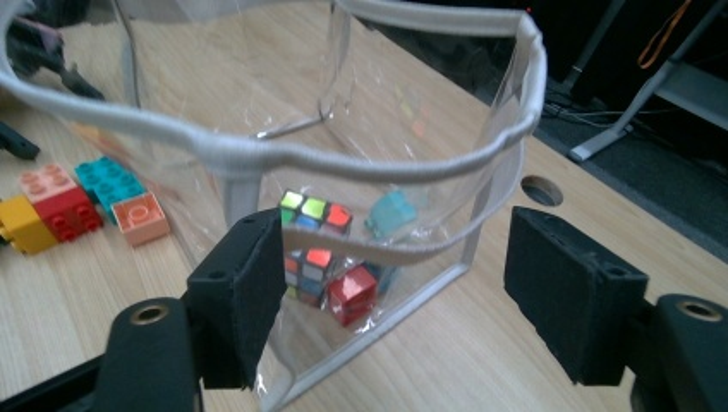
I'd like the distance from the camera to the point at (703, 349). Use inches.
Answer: Somewhere near 2 inches.
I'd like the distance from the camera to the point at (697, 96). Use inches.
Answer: Somewhere near 57 inches.
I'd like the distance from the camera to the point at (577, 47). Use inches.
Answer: Somewhere near 74 inches.
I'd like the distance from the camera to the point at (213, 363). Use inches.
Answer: Somewhere near 3 inches.
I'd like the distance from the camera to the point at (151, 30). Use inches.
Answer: Somewhere near 9 inches.
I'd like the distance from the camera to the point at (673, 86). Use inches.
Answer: Somewhere near 59 inches.
